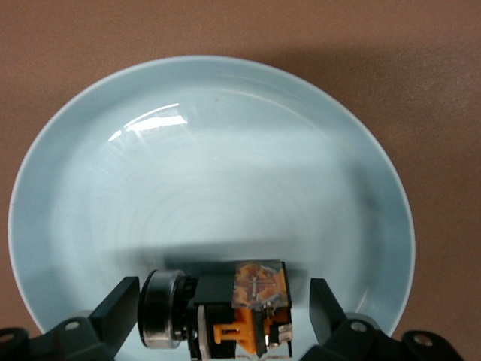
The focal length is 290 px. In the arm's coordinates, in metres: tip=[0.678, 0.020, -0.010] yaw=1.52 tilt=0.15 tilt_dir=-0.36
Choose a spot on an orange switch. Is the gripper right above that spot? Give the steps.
Orange switch: at (240, 312)
Going straight down, the gripper lands at: (224, 293)
Gap right in the image ≈ 0.012 m
Gap up in the image ≈ 0.019 m (measured in the arm's xy plane; from this camera angle, the point appears below the landing spot)
Image right, in the arm's axes = (cos(yaw), sin(yaw)) = (cos(1.52), sin(1.52)) = (0.051, 0.999)
Image up, in the arm's axes = (-sin(yaw), cos(yaw)) = (-0.999, 0.051)
Move = gap right · image right + gap up · image up = 0.012 · (0.051, 0.999) + 0.019 · (-0.999, 0.051) = (-0.018, 0.013) m
New position = tip + move = (0.678, 0.020) + (-0.018, 0.013) = (0.660, 0.033) m
Distance to move = √((-0.018)² + 0.013²) = 0.022 m
Lined up (within 0.02 m)? 0.022 ≥ 0.02, so no
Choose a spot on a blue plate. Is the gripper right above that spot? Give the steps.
Blue plate: at (225, 113)
Going straight down, the gripper lands at: (224, 293)
Gap right in the image ≈ 0.006 m
Gap up in the image ≈ 0.099 m
Image right, in the arm's axes = (cos(yaw), sin(yaw)) = (cos(1.52), sin(1.52)) = (0.051, 0.999)
Image up, in the arm's axes = (-sin(yaw), cos(yaw)) = (-0.999, 0.051)
Move = gap right · image right + gap up · image up = 0.006 · (0.051, 0.999) + 0.099 · (-0.999, 0.051) = (-0.099, 0.011) m
New position = tip + move = (0.678, 0.020) + (-0.099, 0.011) = (0.579, 0.031) m
Distance to move = √((-0.099)² + 0.011²) = 0.100 m
Lined up (within 0.02 m)? 0.100 ≥ 0.02, so no
